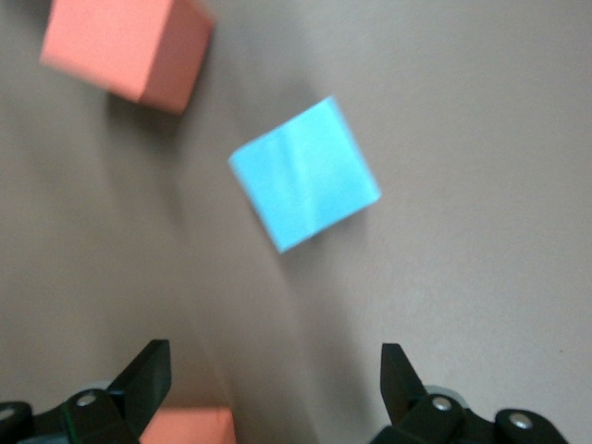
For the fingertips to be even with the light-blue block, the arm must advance three centimetres.
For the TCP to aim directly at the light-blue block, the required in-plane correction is one centimetre right and nine centimetres up.
